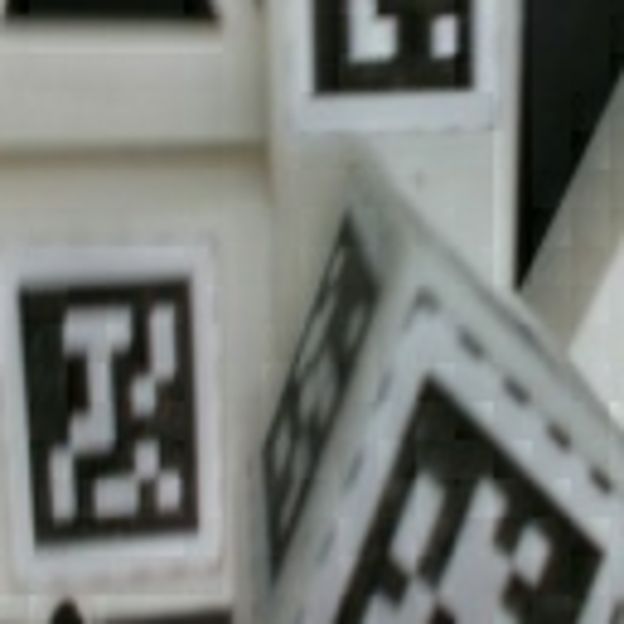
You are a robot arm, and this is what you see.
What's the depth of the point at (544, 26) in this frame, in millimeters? 191 mm
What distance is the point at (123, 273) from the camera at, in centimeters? 13.8 cm
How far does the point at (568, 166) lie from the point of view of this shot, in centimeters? 19.7 cm
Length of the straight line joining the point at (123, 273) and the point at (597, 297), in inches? 4.1 in
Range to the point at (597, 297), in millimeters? 171 mm
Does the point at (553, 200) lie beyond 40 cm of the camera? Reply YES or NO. NO
